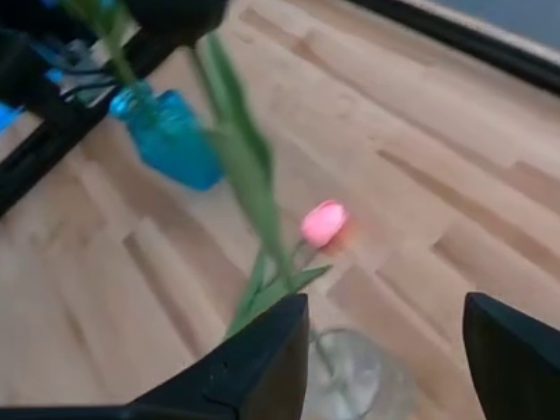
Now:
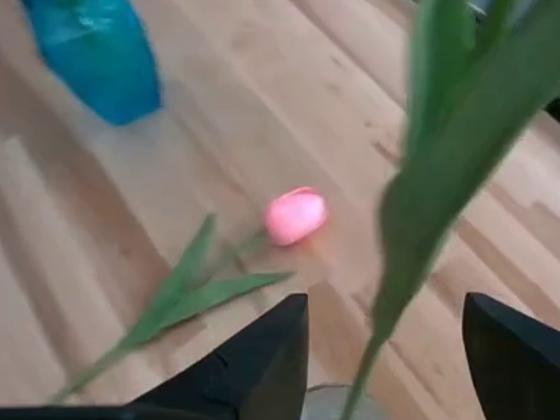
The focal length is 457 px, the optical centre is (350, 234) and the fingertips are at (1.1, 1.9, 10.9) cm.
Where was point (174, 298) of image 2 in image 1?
[252, 300]
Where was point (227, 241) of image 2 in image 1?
[281, 253]
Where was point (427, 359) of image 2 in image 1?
[440, 309]
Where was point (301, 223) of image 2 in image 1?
[328, 227]
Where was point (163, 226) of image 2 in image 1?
[241, 253]
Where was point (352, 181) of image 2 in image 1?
[364, 185]
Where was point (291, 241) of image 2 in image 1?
[325, 242]
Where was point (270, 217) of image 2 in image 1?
[305, 229]
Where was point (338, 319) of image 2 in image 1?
[368, 291]
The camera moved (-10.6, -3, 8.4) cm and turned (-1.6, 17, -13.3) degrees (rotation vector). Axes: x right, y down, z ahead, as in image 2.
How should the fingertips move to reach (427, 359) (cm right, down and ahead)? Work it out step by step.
Match in image 1: (440, 309)
Lens distortion: small
Without the rotation = (440, 309) rotated by (1.6, -17, 13.3) degrees = (286, 298)
Parallax in x = 286 - 427 = -141 px
Pixels from centre = 286 - 350 = -64 px
Depth = (focal length · move right - pixels from centre · move ahead) / parallax = (457 · (-10.6) - (-64) · 8.4) / (-141) = (-4844.2 - (-537.6)) / (-141) = -4306.6 / (-141) = 30.5 cm
Right of the camera = (x - centre x) · depth / focal length = (427 - 350) · 30.5 / 457 = 5.1 cm
Down from the camera = (y - centre y) · depth / focal length = (359 - 234) · 30.5 / 457 = 8.3 cm
Offset = (right, down, depth) - fingertips = (5.1, 8.3, 30.5) - (1.1, 1.9, 10.9) = (4.0, 6.4, 19.6) cm
Between the fingers? no
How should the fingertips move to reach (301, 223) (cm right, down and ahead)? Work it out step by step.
Match in image 1: (328, 227)
Lens distortion: small
Without the rotation = (328, 227) rotated by (1.6, -17, 13.3) degrees = (191, 192)
Parallax in x = 191 - 301 = -110 px
Pixels from centre = 191 - 350 = -159 px
Depth = (focal length · move right - pixels from centre · move ahead) / parallax = (457 · (-10.6) - (-159) · 8.4) / (-110) = (-4844.2 - (-1335.6)) / (-110) = -3508.6 / (-110) = 31.9 cm
Right of the camera = (x - centre x) · depth / focal length = (301 - 350) · 31.9 / 457 = -3.4 cm
Down from the camera = (y - centre y) · depth / focal length = (223 - 234) · 31.9 / 457 = -0.8 cm
Offset = (right, down, depth) - fingertips = (-3.4, -0.8, 31.9) - (1.1, 1.9, 10.9) = (-4.5, -2.7, 21.0) cm
Between the fingers? no
